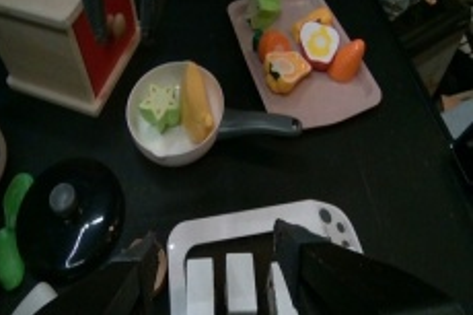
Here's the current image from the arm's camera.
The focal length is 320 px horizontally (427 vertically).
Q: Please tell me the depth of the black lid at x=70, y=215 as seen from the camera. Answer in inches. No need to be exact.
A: 13
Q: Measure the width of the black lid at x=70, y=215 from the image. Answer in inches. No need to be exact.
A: 4
